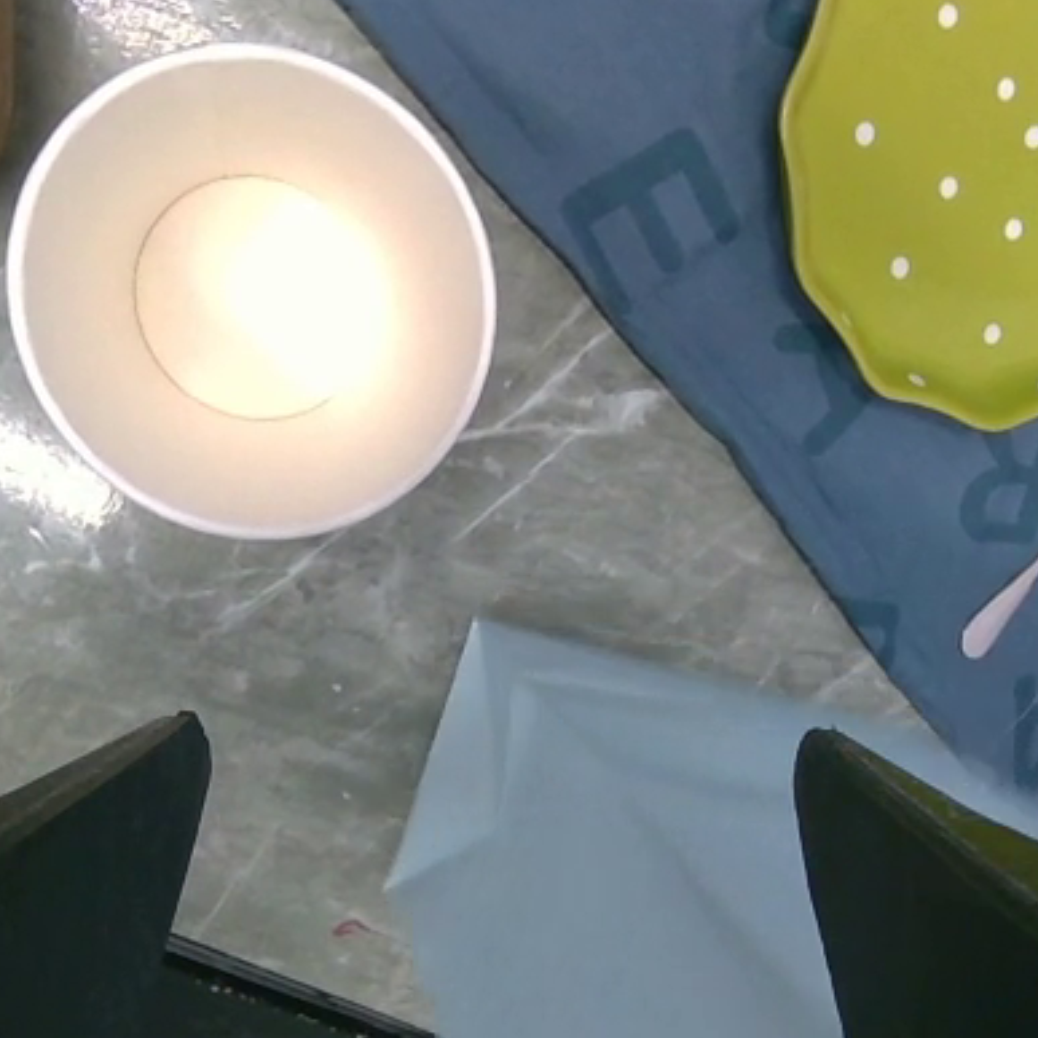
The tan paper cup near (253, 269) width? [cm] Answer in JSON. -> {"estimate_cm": 8.7}
